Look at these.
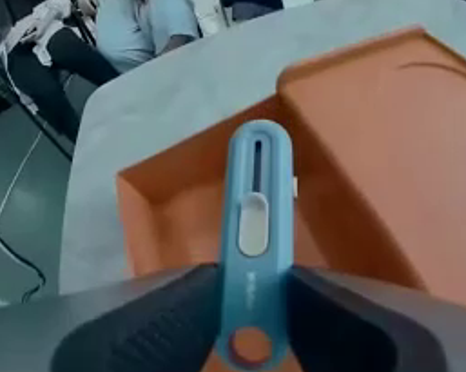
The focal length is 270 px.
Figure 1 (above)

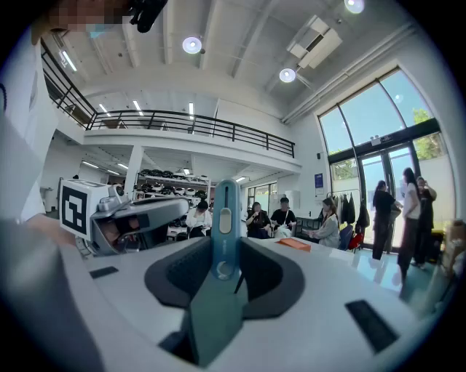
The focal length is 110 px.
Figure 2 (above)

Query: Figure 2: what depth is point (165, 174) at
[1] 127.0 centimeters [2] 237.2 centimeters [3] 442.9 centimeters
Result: [2]
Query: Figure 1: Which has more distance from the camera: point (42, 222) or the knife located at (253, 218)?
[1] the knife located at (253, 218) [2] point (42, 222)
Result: [2]
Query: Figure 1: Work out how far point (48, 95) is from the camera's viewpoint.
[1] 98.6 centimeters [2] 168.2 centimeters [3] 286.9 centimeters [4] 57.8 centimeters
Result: [1]
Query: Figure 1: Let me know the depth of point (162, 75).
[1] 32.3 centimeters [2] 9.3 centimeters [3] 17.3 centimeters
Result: [1]
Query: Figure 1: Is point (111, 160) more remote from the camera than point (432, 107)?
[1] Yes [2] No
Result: [1]
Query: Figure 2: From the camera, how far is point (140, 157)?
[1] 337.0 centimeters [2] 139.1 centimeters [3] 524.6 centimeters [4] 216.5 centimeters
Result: [4]
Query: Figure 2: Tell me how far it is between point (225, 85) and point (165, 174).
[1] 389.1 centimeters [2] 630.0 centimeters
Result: [1]
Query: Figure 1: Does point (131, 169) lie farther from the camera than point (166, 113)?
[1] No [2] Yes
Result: [1]
